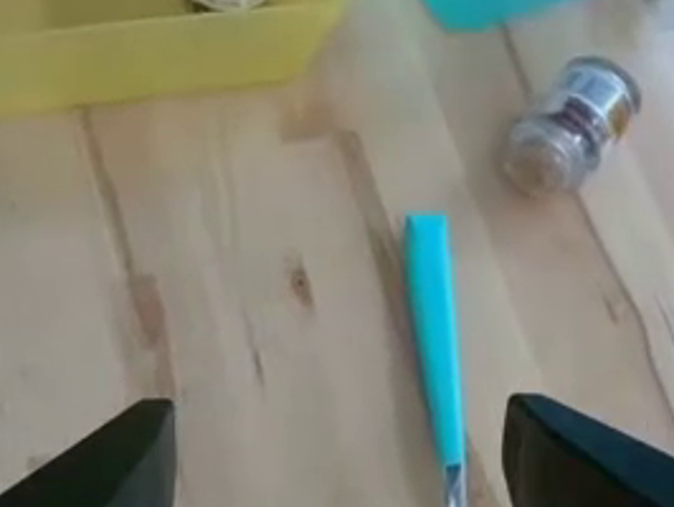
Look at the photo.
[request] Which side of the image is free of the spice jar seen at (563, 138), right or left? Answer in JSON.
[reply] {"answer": "left"}
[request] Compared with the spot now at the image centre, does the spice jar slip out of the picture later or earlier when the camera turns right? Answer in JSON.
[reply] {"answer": "later"}
